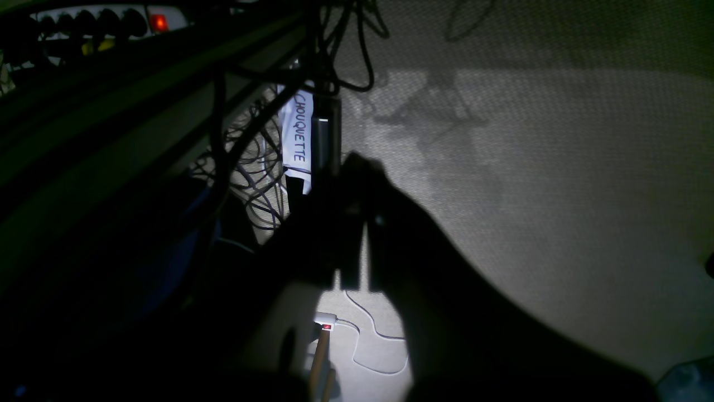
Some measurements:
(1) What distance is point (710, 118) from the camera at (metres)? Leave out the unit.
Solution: 0.400
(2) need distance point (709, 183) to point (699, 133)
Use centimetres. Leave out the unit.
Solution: 9.6
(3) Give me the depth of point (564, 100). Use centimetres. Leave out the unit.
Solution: 40.1
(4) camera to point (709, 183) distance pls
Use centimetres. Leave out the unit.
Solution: 44.9
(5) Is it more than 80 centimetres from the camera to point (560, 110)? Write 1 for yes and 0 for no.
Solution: 0
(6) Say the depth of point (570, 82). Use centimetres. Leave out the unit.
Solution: 39.0
